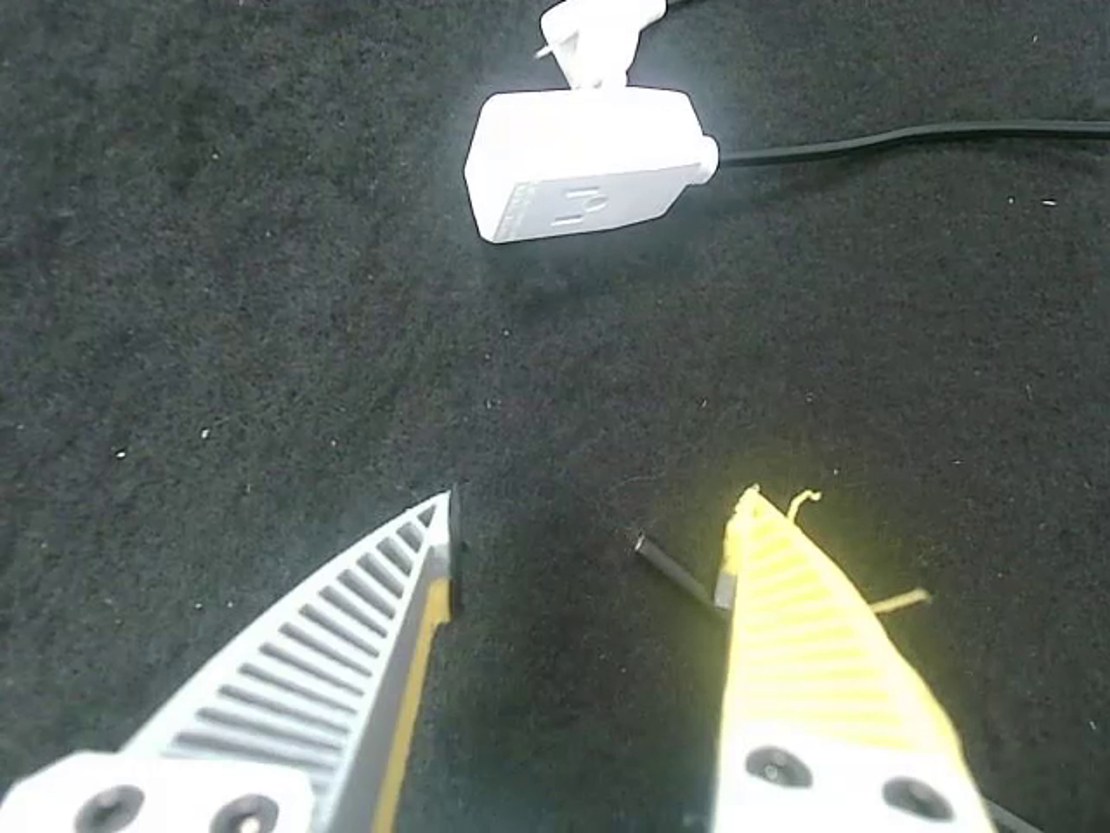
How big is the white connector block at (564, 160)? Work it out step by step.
Physical size ~ 5.9 cm
Edge pixels: (464, 172), (716, 142)
Size in the image = sqrt((716 - 464)**2 + (172 - 142)**2) = 254 px
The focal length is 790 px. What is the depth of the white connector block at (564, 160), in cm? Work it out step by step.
Depth = focal length * physical size / size in the image = 790 * 5.9 / 254 = 18.4 cm
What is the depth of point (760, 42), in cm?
23.3
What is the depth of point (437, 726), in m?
0.161
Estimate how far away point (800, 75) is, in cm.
23.1
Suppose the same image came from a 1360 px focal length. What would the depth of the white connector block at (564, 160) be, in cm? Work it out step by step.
Depth = focal length * physical size / size in the image = 1360 * 5.9 / 254 = 31.6 cm
